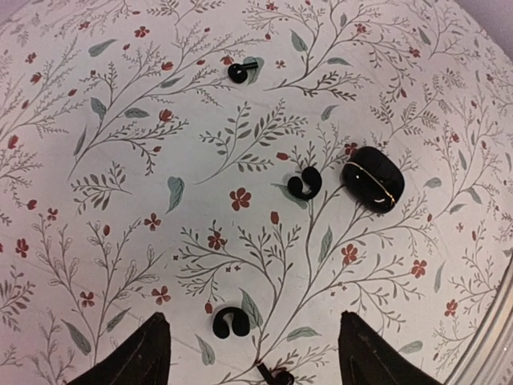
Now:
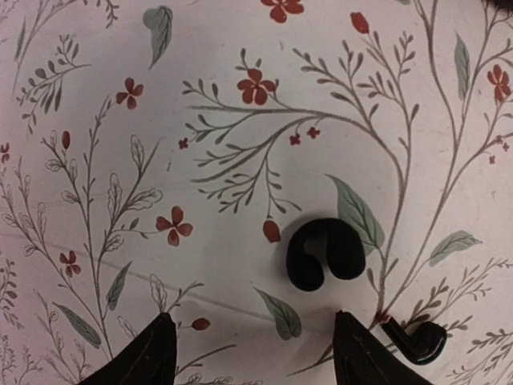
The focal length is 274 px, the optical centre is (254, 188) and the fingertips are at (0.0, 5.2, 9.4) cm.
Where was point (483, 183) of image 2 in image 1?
[325, 305]
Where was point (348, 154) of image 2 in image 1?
[251, 281]
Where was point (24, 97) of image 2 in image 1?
[78, 187]
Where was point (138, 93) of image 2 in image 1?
[157, 224]
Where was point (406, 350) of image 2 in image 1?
[270, 383]
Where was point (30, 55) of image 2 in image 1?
[87, 160]
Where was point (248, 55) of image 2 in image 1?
[216, 224]
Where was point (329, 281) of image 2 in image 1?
[231, 336]
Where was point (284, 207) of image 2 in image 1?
[216, 298]
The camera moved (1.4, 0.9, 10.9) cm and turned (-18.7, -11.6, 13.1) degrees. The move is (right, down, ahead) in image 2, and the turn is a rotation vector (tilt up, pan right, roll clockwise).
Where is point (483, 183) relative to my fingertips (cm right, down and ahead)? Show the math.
In image 1: (325, 305)
Lens distortion: too large to triangulate
Depth ≈ 8.2 cm
Right of the camera ≈ 9.1 cm
Down from the camera ≈ -0.2 cm
Offset = (right, down, depth) - fingertips = (9.1, -0.2, 8.2) - (0.0, 5.2, 9.4) = (9.1, -5.4, -1.2) cm
Between the fingers? no
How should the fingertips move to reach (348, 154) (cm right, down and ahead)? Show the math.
In image 1: (251, 281)
Lens distortion: small
Corrected for the turn = (251, 281) rotated by (18.7, 11.6, -13.1) degrees = (316, 182)
Parallax in x = 316 - 348 = -32 px
Pixels from centre = 316 - 254 = 62 px
Depth = (focal length × move right - pixels from centre × move ahead) / parallax = (274 × 1.4 - 62 × 10.9) / (-32) = (383.6 - 675.8) / (-32) = -292.2 / (-32) = 9.1 cm
Right of the camera ≈ 3.3 cm
Down from the camera ≈ -1.2 cm
Offset = (right, down, depth) - fingertips = (3.3, -1.2, 9.1) - (0.0, 5.2, 9.4) = (3.3, -6.4, -0.3) cm
Between the fingers? no
